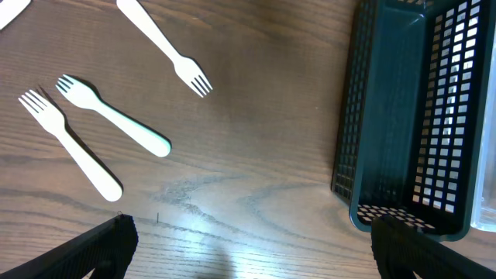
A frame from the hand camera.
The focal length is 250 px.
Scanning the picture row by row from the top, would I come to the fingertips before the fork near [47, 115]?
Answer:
no
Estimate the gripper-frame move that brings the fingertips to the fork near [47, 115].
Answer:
left 0.244 m, down 0.034 m, forward 0.212 m
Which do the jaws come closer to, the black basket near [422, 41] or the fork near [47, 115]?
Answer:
the fork
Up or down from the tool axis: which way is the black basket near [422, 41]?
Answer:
up
